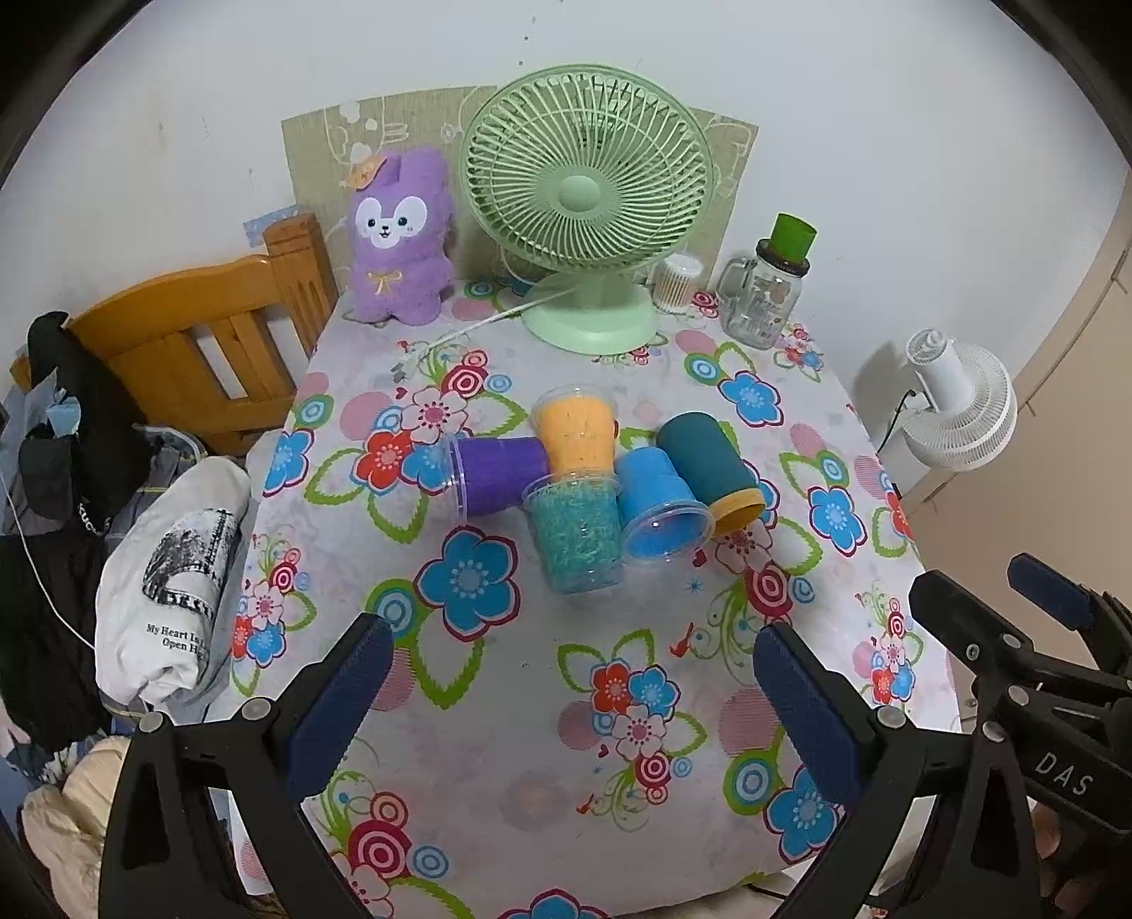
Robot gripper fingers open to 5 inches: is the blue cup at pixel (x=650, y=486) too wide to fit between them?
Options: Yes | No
No

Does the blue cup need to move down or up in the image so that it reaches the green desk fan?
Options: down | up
up

